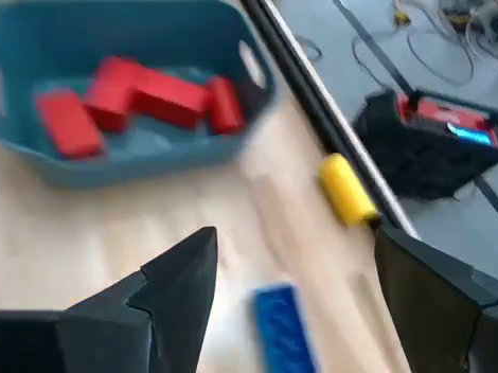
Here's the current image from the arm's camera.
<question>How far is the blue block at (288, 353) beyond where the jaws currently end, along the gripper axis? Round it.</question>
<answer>8 centimeters</answer>
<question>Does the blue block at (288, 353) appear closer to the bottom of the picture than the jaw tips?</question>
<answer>yes</answer>
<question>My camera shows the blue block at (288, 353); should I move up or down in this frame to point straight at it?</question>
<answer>down</answer>
